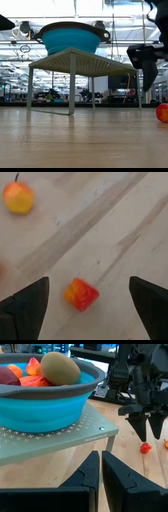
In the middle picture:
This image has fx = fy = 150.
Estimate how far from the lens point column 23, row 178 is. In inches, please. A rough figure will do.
7 inches.

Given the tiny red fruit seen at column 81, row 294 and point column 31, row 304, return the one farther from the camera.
The tiny red fruit seen at column 81, row 294.

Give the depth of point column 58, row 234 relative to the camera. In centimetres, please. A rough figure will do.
16 centimetres.

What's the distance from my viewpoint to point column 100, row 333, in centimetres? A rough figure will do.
14 centimetres.

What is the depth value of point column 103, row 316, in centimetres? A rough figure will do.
15 centimetres.

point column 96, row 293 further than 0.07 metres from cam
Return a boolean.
True

